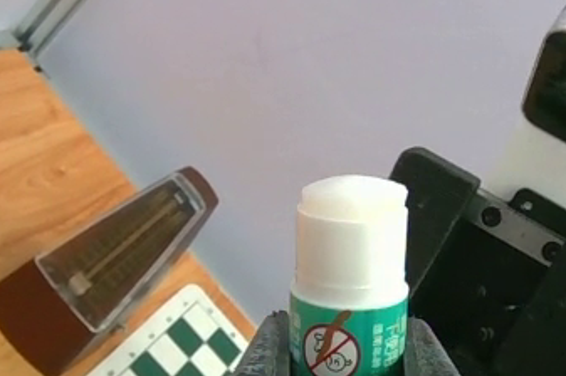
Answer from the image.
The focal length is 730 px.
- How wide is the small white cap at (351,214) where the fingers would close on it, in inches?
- 0.7 in.
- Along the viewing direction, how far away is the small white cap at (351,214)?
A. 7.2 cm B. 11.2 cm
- B.
